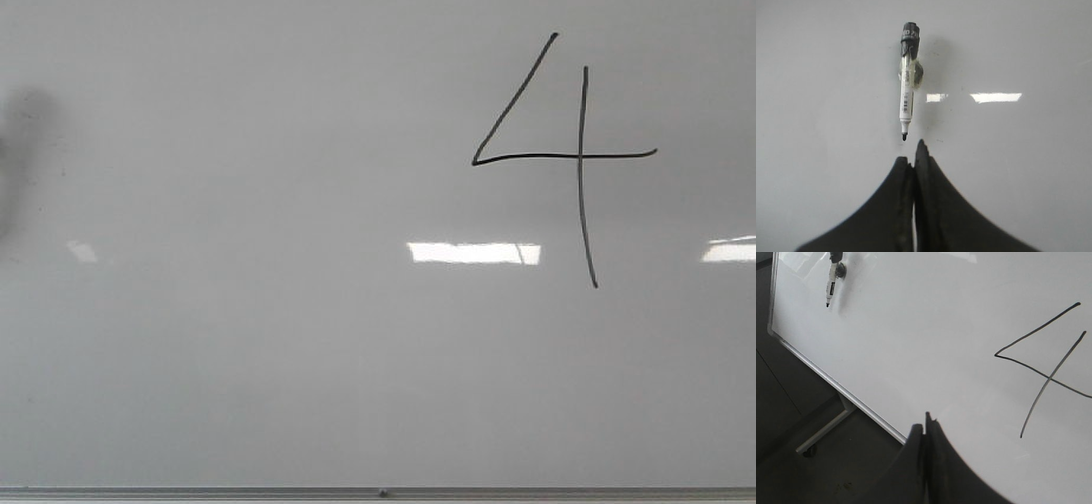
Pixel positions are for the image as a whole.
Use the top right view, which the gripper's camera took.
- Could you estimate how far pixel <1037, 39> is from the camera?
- 361 mm
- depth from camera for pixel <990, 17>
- 357 mm
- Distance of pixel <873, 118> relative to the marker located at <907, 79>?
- 65 mm
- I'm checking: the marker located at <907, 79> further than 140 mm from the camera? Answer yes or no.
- yes
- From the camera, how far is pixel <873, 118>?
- 349 mm
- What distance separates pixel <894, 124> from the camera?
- 350 mm
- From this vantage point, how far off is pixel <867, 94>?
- 349 mm
